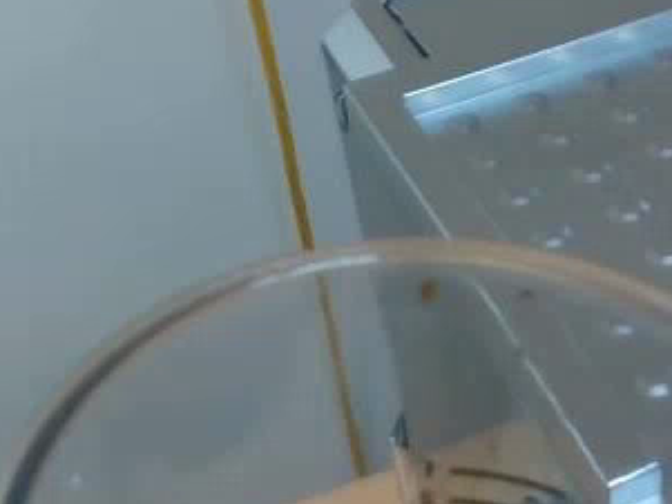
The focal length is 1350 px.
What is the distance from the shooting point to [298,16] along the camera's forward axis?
3.479ft

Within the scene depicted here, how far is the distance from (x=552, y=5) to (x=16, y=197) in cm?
76.4

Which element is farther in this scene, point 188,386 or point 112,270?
point 112,270

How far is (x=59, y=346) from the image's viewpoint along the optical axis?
1143 mm

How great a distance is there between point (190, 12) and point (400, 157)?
29.26 inches

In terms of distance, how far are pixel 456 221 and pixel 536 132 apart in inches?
1.74

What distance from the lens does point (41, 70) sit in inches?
40.51

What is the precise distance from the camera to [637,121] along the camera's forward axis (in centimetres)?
32.5

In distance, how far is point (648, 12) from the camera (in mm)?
356

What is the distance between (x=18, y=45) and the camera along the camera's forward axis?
101.7 centimetres

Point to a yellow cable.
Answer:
(269, 59)

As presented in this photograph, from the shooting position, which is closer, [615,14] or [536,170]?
[536,170]

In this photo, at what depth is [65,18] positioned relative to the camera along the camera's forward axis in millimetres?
1017

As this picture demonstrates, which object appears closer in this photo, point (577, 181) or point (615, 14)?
point (577, 181)

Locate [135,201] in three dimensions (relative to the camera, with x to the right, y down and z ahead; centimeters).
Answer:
(-16.1, -4.0, 109.8)

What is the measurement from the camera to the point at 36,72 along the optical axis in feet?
3.376

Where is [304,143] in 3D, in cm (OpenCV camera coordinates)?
(-2.5, -8.8, 112.0)
